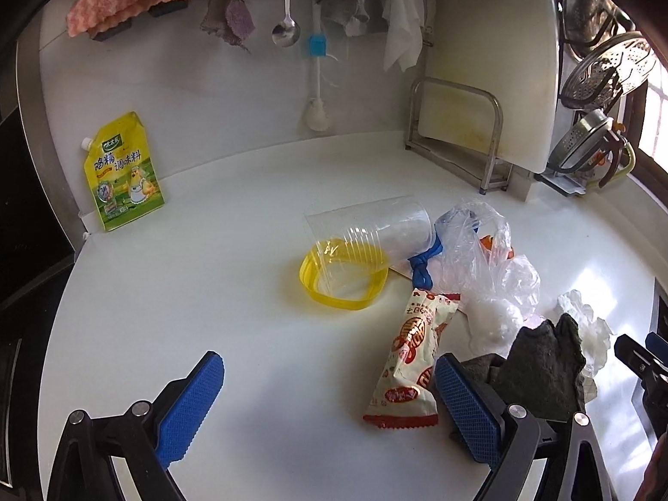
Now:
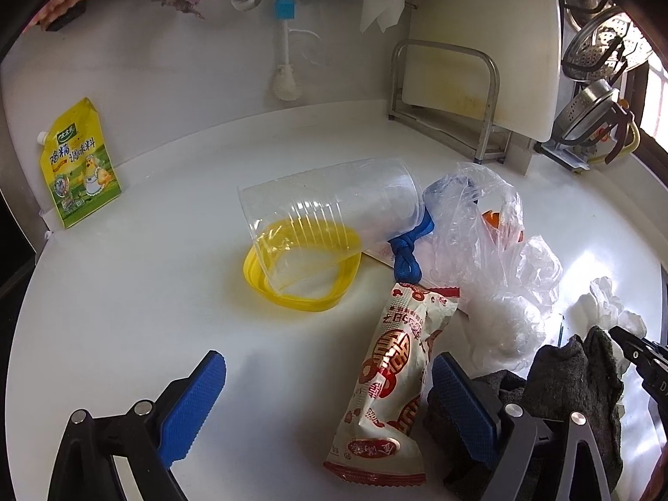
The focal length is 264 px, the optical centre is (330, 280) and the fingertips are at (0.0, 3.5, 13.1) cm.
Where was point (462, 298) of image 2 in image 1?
[462, 301]
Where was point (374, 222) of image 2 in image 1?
[398, 245]
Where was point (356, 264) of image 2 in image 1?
[384, 275]
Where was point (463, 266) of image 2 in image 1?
[463, 278]
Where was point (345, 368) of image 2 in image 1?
[377, 350]
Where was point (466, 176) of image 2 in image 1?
[468, 209]
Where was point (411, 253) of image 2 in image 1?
[425, 268]
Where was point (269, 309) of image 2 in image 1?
[317, 308]
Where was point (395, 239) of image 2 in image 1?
[413, 257]
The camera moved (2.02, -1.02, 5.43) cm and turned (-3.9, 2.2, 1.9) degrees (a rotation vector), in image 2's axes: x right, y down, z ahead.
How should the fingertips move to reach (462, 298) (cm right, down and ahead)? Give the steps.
Same point in image 1: (462, 301)
Lens distortion: small
Corrected for the turn = (462, 301) rotated by (3.9, -2.2, -1.9) degrees = (450, 279)
Shift in y = 279 - 298 = -19 px
Pixels from centre = 279 - 280 = -1 px
Depth = (focal length * move down - pixels from centre * move ahead) / shift = (264 * (-1.02) - (-1) * 5.43) / (-19) = (-269.28 - (-5.43)) / (-19) = -263.85 / (-19) = 13.9 cm
Right of the camera ~ 7.7 cm
Down from the camera ~ 1.1 cm
Offset = (right, down, depth) - fingertips = (7.7, 1.1, 13.9) - (0.0, 3.5, 13.1) = (7.7, -2.4, 0.8) cm
Between the fingers? no
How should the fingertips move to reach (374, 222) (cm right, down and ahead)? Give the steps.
Same point in image 1: (398, 245)
Lens distortion: too large to triangulate
Estimated depth ~ 14.2 cm
Right of the camera = (x - centre x) * depth / focal length = (374 - 330) * 14.2 / 264 = 2.4 cm
Down from the camera = (y - centre y) * depth / focal length = (222 - 280) * 14.2 / 264 = -3.1 cm
Offset = (right, down, depth) - fingertips = (2.4, -3.1, 14.2) - (0.0, 3.5, 13.1) = (2.4, -6.6, 1.1) cm
Between the fingers? no
